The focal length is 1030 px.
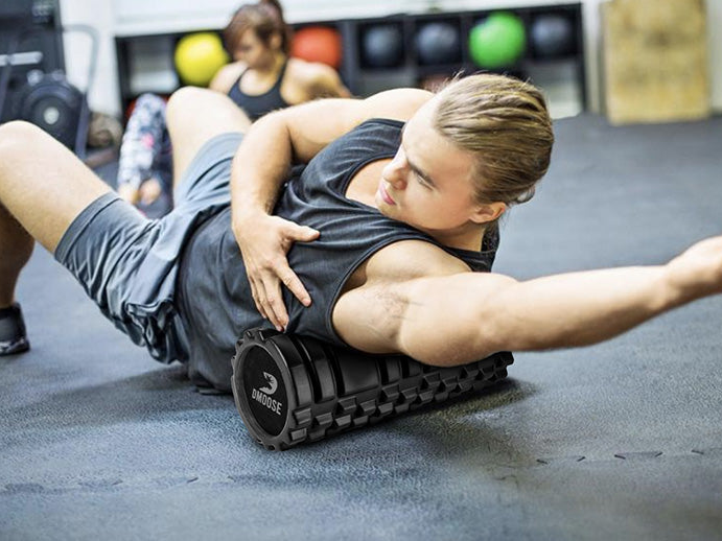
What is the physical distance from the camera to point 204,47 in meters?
7.81

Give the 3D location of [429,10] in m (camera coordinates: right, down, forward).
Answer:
(0.56, -2.09, 8.29)

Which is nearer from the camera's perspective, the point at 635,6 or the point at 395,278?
the point at 395,278

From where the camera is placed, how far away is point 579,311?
1.26 metres

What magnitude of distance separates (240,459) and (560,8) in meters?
7.06

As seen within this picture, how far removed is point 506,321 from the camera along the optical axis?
1331 millimetres

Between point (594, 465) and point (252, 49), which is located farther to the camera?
point (252, 49)

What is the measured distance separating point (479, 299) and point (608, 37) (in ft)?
22.0

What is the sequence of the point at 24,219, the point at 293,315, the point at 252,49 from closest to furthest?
the point at 293,315, the point at 24,219, the point at 252,49

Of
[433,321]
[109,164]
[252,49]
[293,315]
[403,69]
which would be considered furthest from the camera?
[403,69]

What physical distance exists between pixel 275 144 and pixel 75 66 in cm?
670

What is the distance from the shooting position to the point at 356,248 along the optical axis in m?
1.64

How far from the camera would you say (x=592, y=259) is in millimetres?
3151

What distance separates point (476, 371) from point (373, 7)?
705cm

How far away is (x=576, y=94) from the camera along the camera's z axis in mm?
8650

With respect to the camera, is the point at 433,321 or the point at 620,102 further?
the point at 620,102

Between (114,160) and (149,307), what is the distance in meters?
5.18

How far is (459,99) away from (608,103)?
6646 mm

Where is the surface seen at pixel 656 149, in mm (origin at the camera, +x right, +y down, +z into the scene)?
(1708, -697, 5909)

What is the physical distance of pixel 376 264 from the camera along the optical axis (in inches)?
62.9

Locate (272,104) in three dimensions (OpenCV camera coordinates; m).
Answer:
(-0.38, -0.70, 4.37)

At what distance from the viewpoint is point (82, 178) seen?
2160 mm

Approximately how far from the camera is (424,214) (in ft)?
5.18
